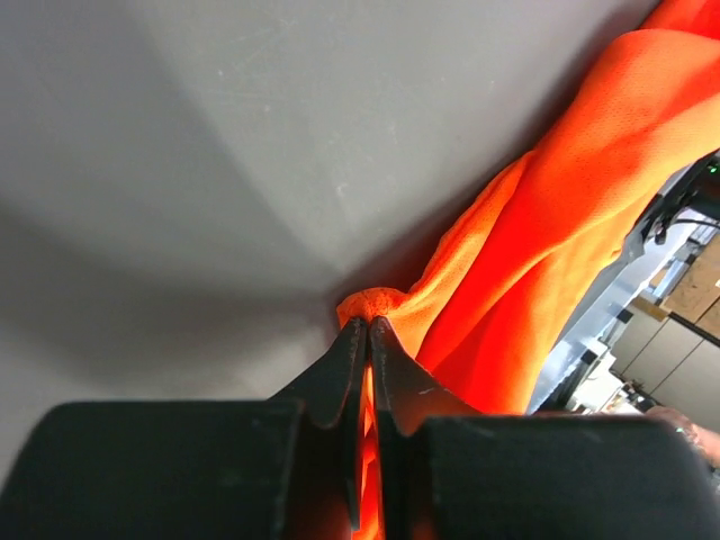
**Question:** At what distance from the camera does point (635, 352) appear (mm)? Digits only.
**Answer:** 3442

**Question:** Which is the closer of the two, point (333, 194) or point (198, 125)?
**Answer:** point (198, 125)

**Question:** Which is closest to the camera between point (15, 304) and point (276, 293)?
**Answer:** point (15, 304)

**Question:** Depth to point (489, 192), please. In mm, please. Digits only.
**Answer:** 169

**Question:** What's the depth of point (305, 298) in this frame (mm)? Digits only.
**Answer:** 135

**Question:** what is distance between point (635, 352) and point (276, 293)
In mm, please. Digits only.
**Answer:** 4009

